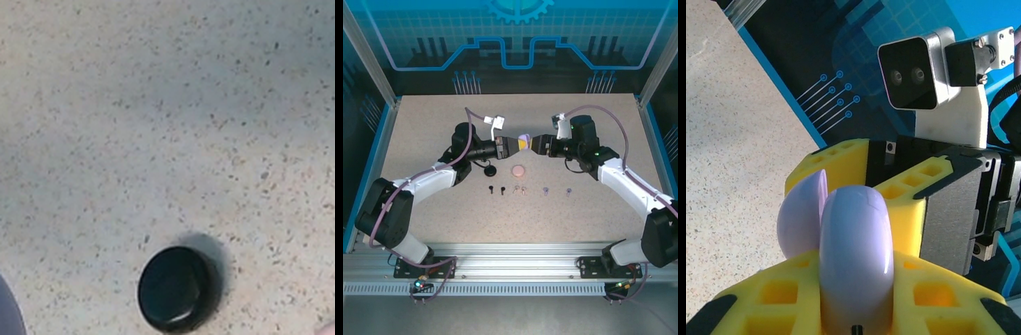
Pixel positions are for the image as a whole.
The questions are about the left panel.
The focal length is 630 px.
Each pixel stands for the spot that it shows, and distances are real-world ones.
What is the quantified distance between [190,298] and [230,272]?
2.8cm

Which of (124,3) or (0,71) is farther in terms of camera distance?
(0,71)

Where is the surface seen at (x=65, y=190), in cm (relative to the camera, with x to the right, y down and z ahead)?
(-7.5, 1.7, 45.7)

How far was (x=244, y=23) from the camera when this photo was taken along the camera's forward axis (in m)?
0.41

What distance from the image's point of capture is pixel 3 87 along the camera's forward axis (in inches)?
22.18

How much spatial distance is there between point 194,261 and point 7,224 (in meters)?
0.20

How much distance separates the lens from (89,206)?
436mm

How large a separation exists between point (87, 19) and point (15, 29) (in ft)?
0.34

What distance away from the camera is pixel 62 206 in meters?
0.45

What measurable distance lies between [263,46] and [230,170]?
8.2 centimetres

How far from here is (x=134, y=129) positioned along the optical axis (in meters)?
0.44

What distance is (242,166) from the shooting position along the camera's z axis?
36.9cm

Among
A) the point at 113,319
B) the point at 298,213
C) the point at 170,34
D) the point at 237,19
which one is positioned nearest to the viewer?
the point at 298,213

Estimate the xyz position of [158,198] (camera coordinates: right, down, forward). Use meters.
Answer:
(-0.006, 0.020, 0.399)

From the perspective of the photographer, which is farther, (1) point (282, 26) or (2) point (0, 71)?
(2) point (0, 71)

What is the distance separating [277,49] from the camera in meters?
0.39

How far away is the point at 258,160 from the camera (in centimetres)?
36.4
